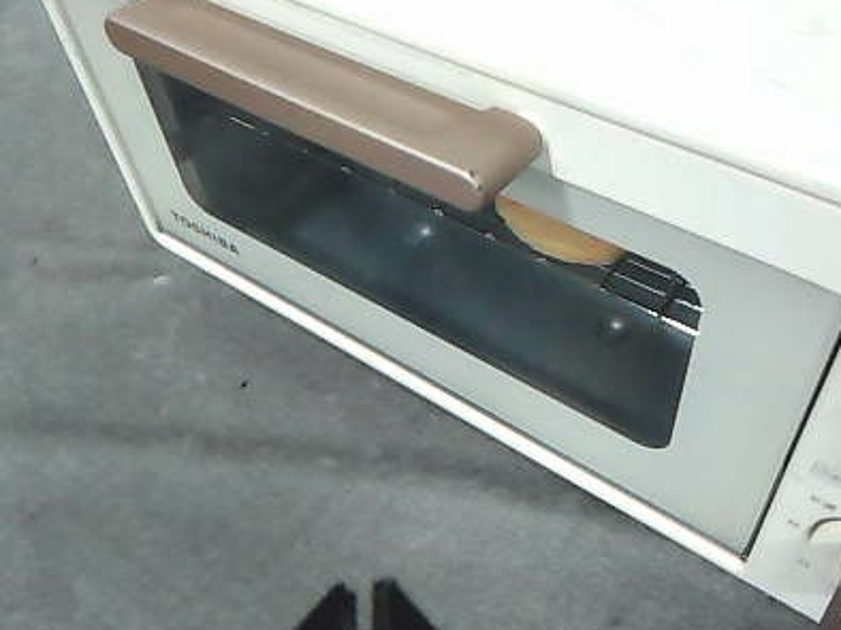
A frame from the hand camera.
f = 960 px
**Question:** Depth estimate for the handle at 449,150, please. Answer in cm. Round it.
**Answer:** 23

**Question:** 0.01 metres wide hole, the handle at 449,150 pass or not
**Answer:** no

